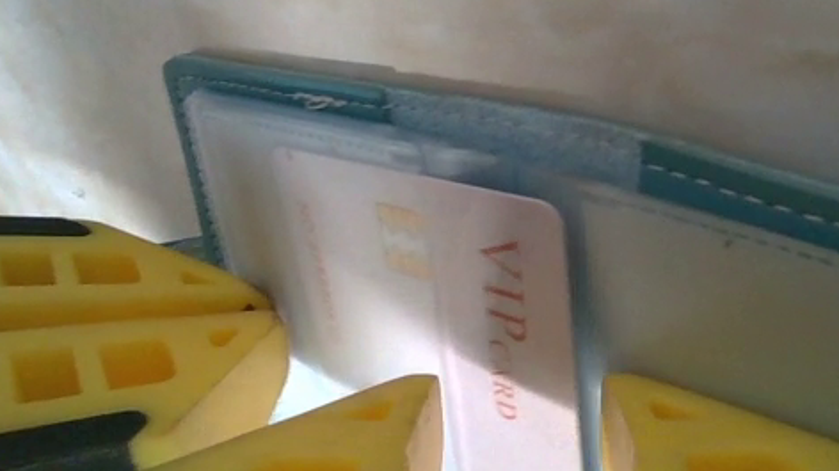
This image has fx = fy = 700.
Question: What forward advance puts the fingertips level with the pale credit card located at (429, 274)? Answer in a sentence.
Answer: For the fingertips to be even with the pale credit card located at (429, 274), the arm must advance 1.7 cm.

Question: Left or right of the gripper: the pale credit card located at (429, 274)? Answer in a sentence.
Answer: Horizontally, the pale credit card located at (429, 274) is offset from the gripper to the left.

